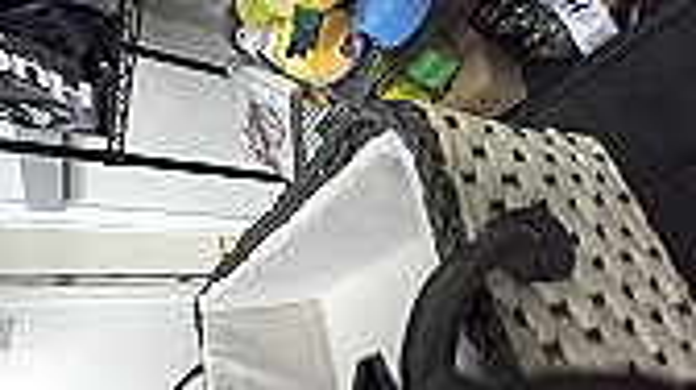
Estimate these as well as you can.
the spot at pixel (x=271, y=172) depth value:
0.96 m.
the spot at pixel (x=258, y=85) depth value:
0.74 m.
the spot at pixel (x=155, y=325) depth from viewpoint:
2.72 m.
